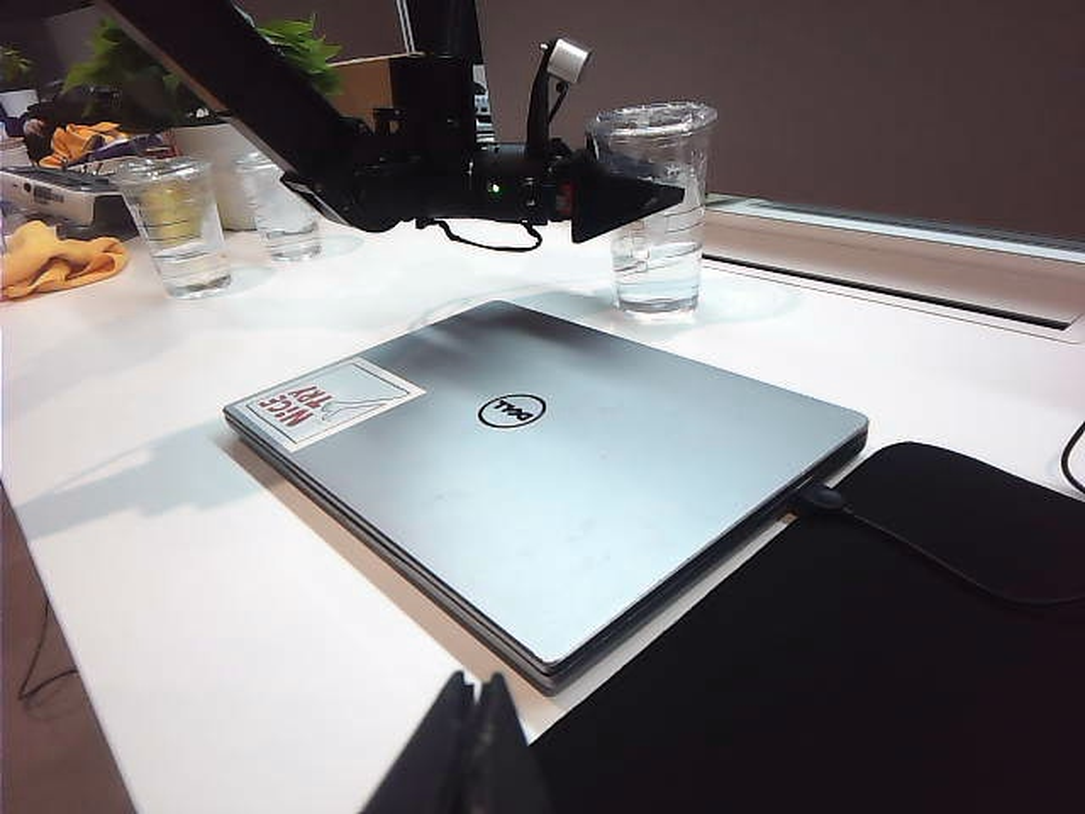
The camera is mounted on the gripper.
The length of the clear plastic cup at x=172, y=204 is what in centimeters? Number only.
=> 13.0
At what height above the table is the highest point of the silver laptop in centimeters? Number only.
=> 2.0
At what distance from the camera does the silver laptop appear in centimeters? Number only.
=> 38.0
